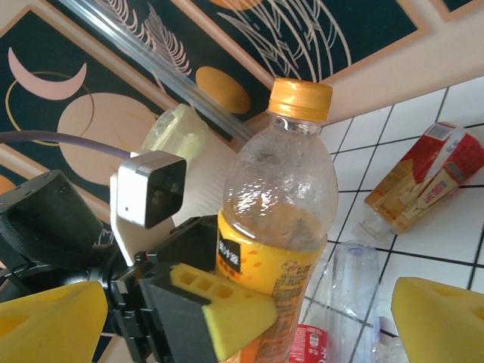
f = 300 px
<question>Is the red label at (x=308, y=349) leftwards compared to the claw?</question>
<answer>No</answer>
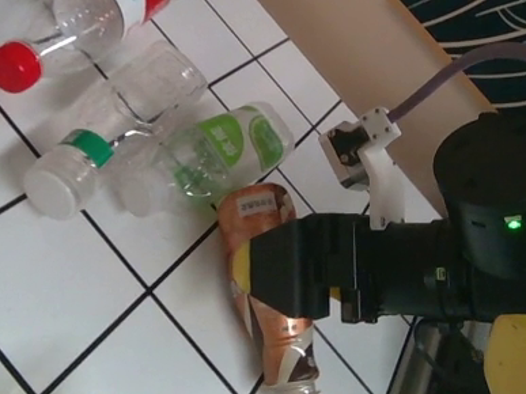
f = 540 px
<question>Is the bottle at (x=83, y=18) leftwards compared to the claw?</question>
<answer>Yes</answer>
